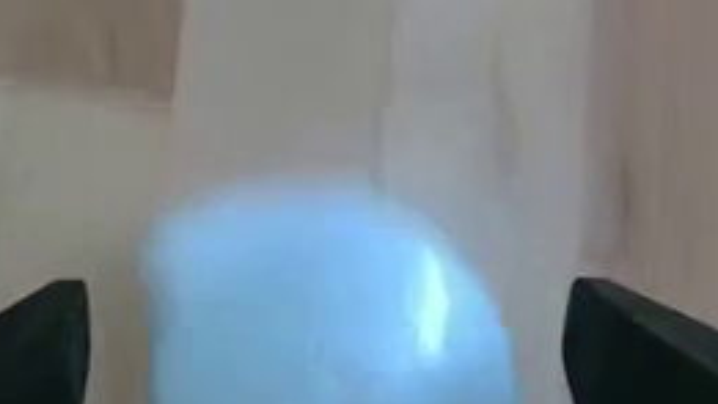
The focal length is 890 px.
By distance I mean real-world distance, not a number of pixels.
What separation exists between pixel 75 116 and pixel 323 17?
2.23 inches

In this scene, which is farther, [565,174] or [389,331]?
[565,174]

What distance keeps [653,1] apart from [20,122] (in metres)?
0.142

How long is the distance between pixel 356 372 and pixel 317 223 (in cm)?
1.7

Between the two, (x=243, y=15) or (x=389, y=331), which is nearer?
(x=389, y=331)

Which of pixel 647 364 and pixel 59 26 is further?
pixel 59 26

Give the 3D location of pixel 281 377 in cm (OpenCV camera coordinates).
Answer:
(-0.9, 1.9, 9.7)

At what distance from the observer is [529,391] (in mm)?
191

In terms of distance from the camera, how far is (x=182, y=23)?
186 millimetres

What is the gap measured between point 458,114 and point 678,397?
0.374ft

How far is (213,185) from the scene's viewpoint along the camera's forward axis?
0.599 ft

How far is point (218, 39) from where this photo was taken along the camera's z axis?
18.7 centimetres

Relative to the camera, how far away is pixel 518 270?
0.194m

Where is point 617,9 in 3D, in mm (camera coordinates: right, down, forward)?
(57, -43, 208)

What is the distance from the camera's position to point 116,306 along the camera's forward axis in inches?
6.89

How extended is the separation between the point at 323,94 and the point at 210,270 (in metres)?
0.098

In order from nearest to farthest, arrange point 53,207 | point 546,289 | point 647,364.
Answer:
point 647,364 < point 53,207 < point 546,289

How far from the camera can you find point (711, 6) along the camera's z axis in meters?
0.213

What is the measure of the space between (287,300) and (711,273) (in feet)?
0.438

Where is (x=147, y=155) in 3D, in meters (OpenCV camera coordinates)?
(-0.044, -0.010, 0.180)

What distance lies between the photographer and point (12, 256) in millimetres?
172

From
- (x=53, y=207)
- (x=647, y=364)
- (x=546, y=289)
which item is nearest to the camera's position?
(x=647, y=364)

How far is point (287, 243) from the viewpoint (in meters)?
0.100
